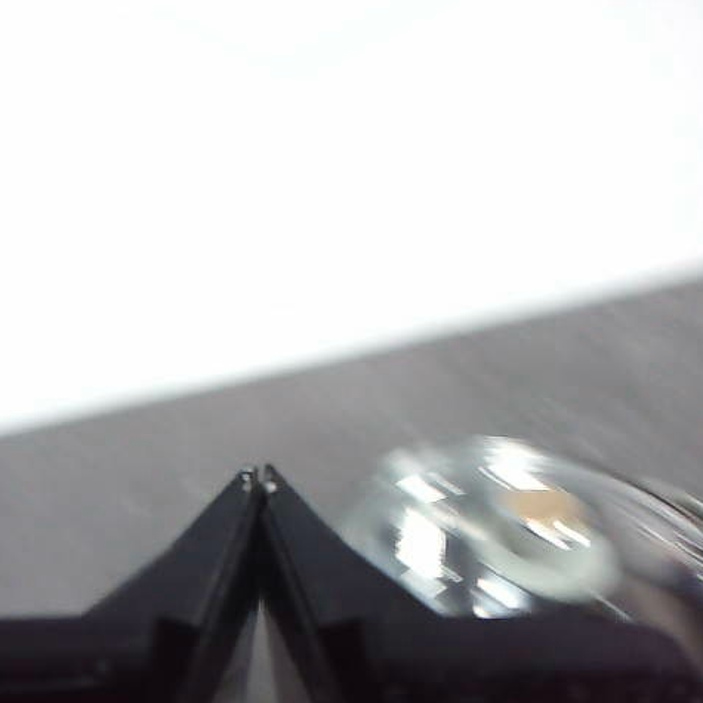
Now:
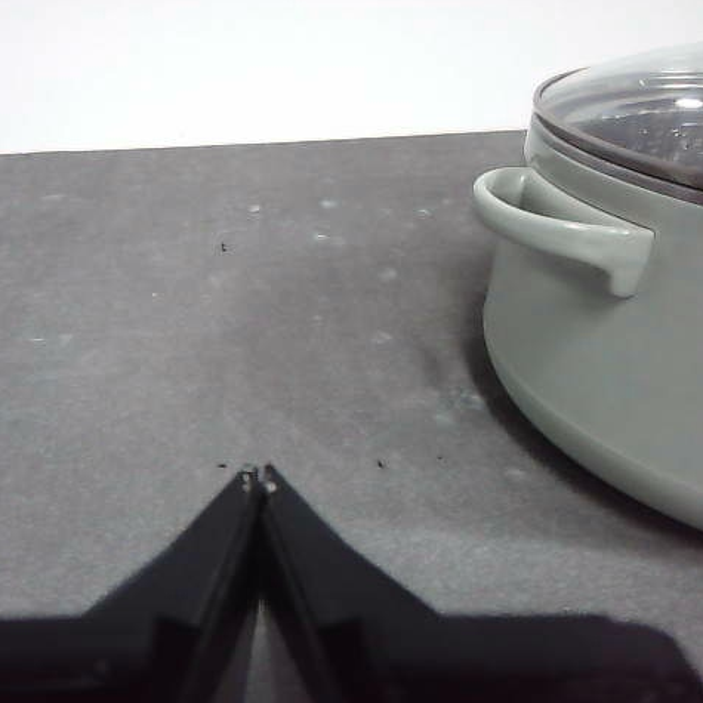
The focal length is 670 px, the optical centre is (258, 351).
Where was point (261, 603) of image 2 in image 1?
on the gripper
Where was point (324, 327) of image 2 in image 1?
hidden
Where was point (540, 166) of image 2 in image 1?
hidden
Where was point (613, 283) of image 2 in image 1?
out of view
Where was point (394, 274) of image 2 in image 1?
hidden
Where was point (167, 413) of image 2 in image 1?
out of view
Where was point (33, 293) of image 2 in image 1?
out of view
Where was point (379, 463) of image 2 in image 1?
out of view
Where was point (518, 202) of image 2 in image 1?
hidden
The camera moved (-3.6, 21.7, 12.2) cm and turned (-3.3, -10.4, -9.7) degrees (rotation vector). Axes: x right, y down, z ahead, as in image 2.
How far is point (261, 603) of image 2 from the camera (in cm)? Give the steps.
In image 1: it moves with the camera, so can't triangulate
Estimated depth ≈ 12.3 cm
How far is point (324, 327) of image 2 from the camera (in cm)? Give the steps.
In image 1: hidden, so can't triangulate
Estimated depth ≈ 41.5 cm
